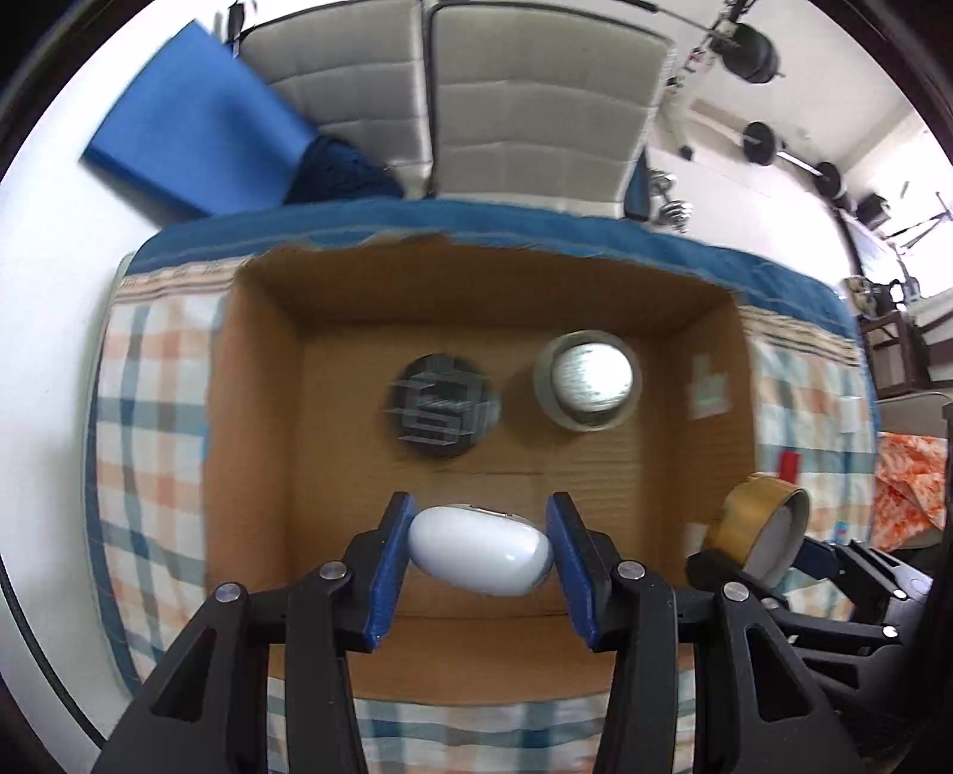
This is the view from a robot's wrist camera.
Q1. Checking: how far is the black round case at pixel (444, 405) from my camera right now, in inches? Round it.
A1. 10 inches

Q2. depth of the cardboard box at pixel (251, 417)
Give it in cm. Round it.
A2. 21 centimetres

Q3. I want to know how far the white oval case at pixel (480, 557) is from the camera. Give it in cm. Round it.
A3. 10 centimetres

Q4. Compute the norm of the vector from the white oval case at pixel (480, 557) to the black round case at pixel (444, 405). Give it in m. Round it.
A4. 0.16 metres

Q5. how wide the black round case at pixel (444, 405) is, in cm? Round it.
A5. 7 centimetres

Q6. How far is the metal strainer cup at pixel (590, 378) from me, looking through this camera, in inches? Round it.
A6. 9 inches

